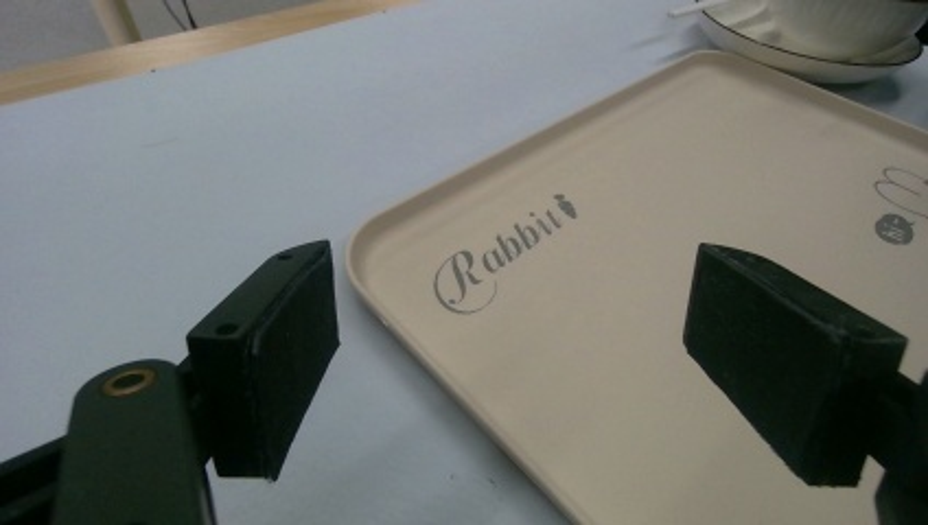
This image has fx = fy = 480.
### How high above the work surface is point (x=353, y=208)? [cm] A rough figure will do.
Roughly 0 cm

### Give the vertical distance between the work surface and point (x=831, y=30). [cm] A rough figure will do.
Roughly 4 cm

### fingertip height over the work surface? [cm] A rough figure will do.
Roughly 9 cm

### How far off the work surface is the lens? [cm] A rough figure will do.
Roughly 18 cm

